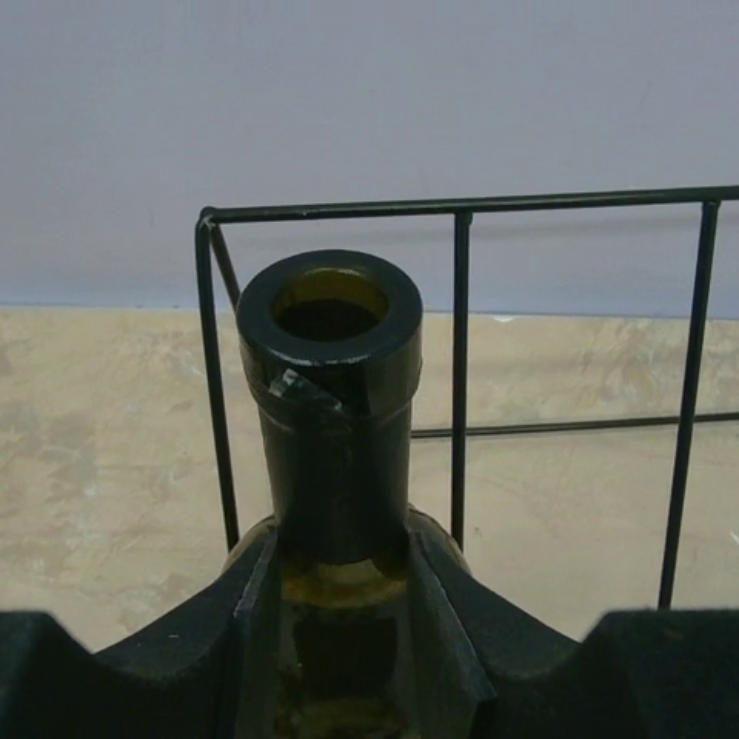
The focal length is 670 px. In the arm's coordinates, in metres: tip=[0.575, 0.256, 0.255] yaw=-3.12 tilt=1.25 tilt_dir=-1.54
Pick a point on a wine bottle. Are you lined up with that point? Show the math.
Wine bottle: pixel (333, 384)
Where the gripper would land, going straight down: (346, 542)
Gap right in the picture ≈ 0.000 m
Gap up in the picture ≈ 0.006 m
Picture right, in the arm's axes = (cos(yaw), sin(yaw)) = (cos(-3.12), sin(-3.12)) = (-1.000, -0.022)
Picture up, in the arm's axes = (-sin(yaw), cos(yaw)) = (0.022, -1.000)
Move = gap right × picture right + gap up × picture up = 0.000 × (-1.000, -0.022) + 0.006 × (0.022, -1.000) = (0.000, -0.006) m
New position = tip + move = (0.575, 0.256) + (0.000, -0.006) = (0.575, 0.250) m
Length of the move = √(0.000² + (-0.006)²) = 0.006 m
Lined up (within 0.02 m)? 0.006 < 0.02, so yes
